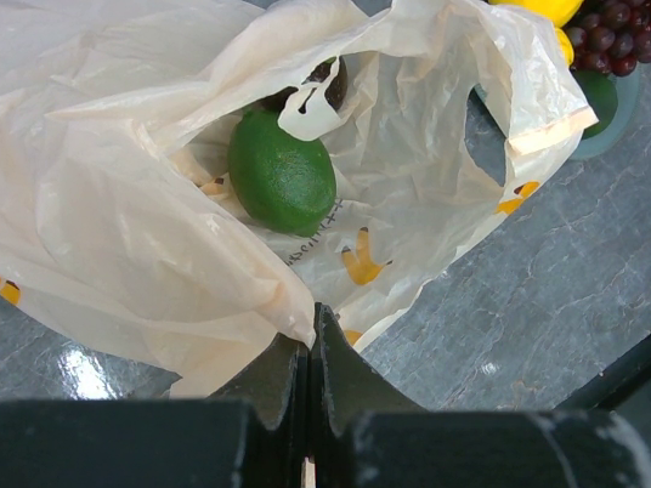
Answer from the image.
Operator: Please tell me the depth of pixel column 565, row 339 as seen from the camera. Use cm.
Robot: 43.9 centimetres
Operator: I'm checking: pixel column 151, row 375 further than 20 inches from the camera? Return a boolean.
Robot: false
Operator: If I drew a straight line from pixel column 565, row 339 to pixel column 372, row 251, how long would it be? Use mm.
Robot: 222 millimetres
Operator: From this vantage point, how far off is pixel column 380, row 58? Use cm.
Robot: 29.2 centimetres
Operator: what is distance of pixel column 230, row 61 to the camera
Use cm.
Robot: 19.7 centimetres
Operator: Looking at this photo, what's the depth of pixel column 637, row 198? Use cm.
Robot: 49.5 centimetres
